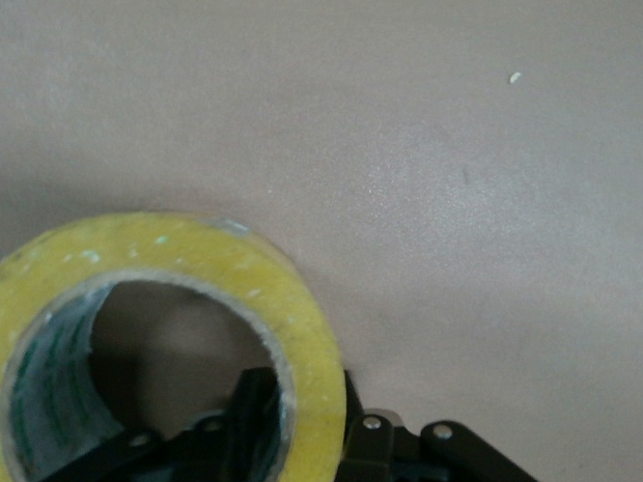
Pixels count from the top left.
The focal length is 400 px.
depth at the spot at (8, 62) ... 5in.
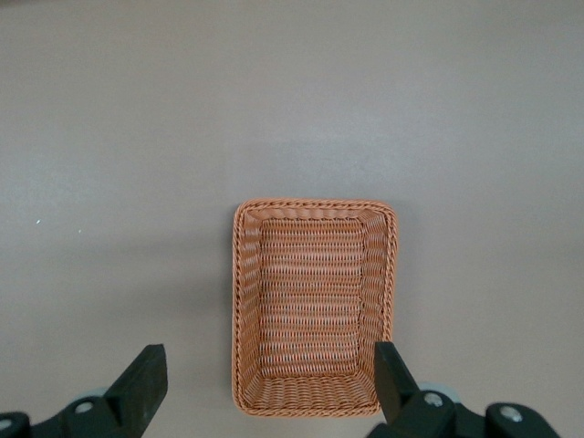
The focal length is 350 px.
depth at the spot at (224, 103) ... 22in.
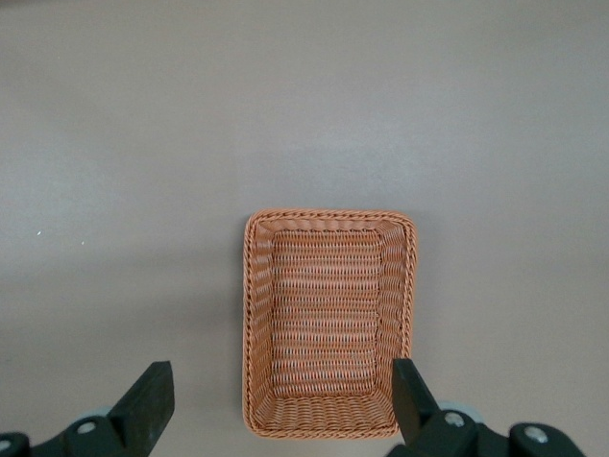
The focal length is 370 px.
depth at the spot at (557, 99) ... 22in.
